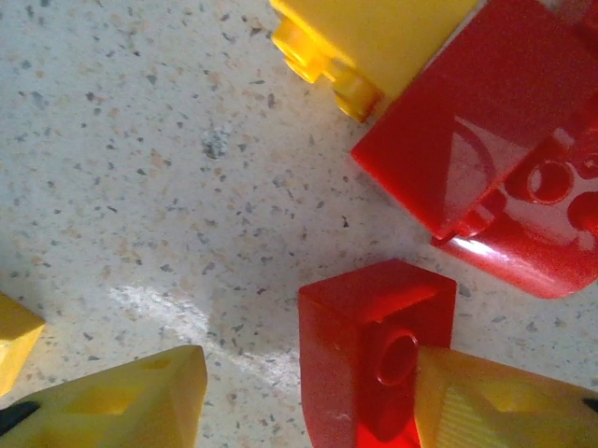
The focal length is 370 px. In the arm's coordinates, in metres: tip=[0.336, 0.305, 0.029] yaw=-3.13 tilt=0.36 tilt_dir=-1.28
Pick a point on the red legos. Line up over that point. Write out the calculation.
Red legos: at (374, 358)
Going straight down, the gripper lands at: (305, 363)
Offset right in the picture ≈ 0.016 m
Offset up in the picture ≈ 0.010 m
Picture right, in the arm's axes = (cos(yaw), sin(yaw)) = (cos(-3.13), sin(-3.13)) = (-1.000, -0.012)
Picture up, in the arm's axes = (-sin(yaw), cos(yaw)) = (0.012, -1.000)
Move = offset right × picture right + offset up × picture up = 0.016 × (-1.000, -0.012) + 0.010 × (0.012, -1.000) = (-0.016, -0.010) m
Goal = tip + move = (0.336, 0.305) + (-0.016, -0.010) = (0.320, 0.295) m
Distance to move = √((-0.016)² + (-0.010)²) = 0.019 m
Lined up before moving (within 0.02 m)? 0.019 < 0.02, so yes
